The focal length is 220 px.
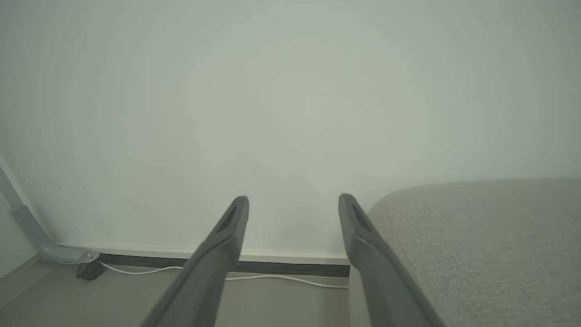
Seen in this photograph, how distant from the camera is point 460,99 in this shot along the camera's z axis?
0.39m

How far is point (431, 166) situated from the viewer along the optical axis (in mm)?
454

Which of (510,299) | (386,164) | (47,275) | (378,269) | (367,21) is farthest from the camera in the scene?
(47,275)

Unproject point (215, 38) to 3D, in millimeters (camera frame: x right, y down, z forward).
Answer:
(-134, -260, 404)

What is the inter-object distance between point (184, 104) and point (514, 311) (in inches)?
21.53

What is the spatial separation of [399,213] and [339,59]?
28.3 centimetres

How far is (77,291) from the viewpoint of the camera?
62.3 centimetres

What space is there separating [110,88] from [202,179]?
0.27 meters

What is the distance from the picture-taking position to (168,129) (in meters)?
0.49

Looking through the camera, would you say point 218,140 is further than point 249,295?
No

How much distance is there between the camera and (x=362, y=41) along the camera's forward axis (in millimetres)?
375

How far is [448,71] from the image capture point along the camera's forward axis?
1.231 feet

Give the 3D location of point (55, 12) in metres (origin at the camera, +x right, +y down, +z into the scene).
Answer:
(-0.469, -0.339, 0.415)

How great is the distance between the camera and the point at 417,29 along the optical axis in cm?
35.5

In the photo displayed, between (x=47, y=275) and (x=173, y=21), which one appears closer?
(x=173, y=21)

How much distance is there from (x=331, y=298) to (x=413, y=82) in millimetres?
508

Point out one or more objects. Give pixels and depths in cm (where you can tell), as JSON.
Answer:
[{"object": "caster", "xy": [86, 270], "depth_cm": 65.0}, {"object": "white cable", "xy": [290, 278]}, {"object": "plain wall", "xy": [290, 91], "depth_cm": 42.6}]

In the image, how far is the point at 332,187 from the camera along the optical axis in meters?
0.51
